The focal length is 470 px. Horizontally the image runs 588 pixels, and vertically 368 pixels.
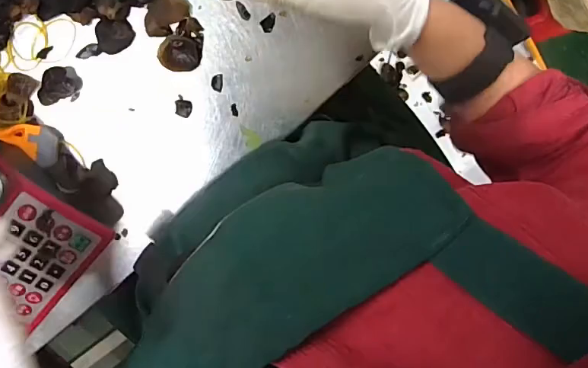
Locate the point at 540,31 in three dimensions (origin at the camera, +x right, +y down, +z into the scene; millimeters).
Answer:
(548, -304, 883)

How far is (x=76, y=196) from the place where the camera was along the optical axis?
0.376m

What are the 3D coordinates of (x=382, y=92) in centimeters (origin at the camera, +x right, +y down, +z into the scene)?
(10.1, -10.1, 51.7)

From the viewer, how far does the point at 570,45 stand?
4.893ft

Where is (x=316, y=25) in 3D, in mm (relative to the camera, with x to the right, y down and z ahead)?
(21, -136, 390)

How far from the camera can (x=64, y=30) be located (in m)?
0.349

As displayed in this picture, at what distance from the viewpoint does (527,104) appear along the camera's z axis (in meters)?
0.295

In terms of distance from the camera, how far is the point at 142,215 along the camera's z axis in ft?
1.319

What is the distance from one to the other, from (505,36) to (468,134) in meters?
0.080

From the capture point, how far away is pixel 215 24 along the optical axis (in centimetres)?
37.2

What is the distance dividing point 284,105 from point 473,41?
17.4cm

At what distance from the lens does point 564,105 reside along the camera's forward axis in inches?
11.73

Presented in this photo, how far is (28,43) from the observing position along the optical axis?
0.342 m

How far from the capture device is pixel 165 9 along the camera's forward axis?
0.351m
